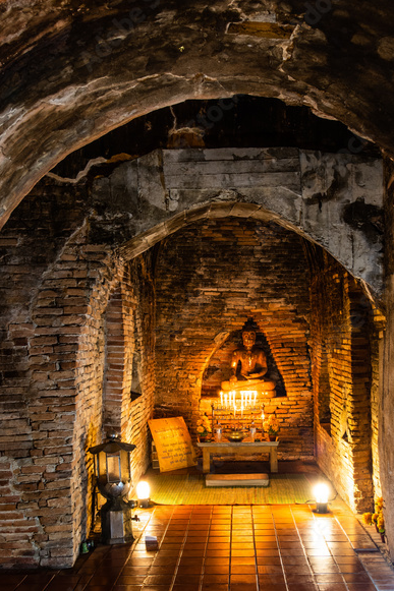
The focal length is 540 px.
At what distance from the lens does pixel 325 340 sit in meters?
9.31

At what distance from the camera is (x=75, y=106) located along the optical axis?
10.4 ft

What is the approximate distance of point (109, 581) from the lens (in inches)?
212

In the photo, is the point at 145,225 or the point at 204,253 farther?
the point at 204,253

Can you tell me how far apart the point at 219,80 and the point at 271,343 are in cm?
801

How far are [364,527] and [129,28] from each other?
6.21 metres

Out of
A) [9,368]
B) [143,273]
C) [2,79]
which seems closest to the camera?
[2,79]

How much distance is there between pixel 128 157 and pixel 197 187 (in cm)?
85

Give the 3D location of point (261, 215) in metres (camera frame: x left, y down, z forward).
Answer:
(-0.84, -1.02, 7.14)

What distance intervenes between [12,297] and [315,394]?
665 cm

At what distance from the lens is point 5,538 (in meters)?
5.82

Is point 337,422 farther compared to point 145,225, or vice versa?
point 337,422

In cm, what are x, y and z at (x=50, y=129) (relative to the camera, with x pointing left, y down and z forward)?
(81, -92, 324)

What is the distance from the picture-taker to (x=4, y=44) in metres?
2.35

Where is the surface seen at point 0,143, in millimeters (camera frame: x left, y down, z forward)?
(969, -741, 2884)

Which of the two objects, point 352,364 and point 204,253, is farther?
point 204,253

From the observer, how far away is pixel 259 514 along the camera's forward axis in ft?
23.9

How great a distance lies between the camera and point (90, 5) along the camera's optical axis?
2.47 meters

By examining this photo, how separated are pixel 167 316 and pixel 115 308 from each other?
10.1 feet

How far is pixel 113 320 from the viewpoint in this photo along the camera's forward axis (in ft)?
26.4

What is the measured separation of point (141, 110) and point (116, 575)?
15.0ft

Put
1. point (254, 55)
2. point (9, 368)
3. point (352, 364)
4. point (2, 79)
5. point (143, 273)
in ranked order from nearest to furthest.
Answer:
1. point (2, 79)
2. point (254, 55)
3. point (9, 368)
4. point (352, 364)
5. point (143, 273)

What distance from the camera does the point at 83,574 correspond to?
5.60m
